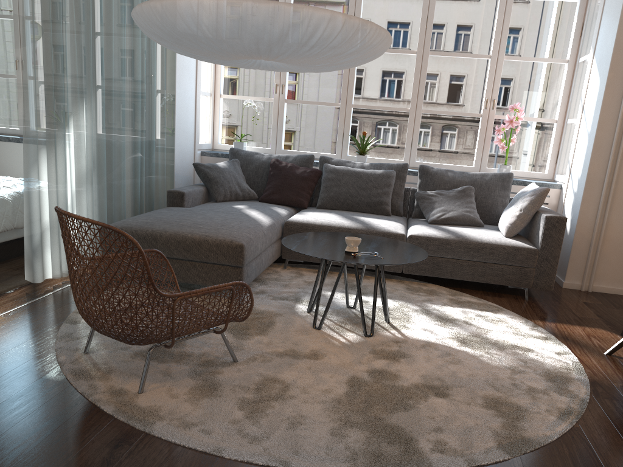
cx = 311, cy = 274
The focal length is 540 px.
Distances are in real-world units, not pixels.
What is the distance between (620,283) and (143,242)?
3.75 m

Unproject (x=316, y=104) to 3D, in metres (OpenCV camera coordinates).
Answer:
(0.05, -1.71, 5.43)

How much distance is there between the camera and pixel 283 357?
265 centimetres

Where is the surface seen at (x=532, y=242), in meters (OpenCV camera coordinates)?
(1.69, -0.24, 4.12)

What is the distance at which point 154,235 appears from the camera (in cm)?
336

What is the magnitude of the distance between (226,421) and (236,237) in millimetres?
1545

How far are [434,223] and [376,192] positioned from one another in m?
0.60

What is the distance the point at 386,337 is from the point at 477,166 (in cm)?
293

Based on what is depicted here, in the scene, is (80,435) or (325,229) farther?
(325,229)

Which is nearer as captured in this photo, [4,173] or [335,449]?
[335,449]

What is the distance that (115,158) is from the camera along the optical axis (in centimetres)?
386

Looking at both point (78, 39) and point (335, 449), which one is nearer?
point (335, 449)

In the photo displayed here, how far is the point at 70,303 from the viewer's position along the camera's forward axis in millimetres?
3173

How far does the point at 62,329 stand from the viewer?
2.77 metres

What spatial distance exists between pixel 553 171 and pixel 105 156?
13.2 ft

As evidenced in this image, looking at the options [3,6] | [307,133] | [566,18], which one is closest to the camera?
[3,6]

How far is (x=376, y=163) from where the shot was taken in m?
4.94

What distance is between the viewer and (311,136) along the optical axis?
60614 mm

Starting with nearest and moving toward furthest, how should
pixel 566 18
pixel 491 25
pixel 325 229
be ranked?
pixel 325 229 < pixel 566 18 < pixel 491 25

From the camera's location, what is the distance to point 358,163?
4952 mm

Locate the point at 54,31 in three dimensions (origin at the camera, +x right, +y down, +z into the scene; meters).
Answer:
(-1.46, -1.38, 3.06)

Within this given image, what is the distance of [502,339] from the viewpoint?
10.3ft

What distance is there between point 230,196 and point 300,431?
3.05 metres
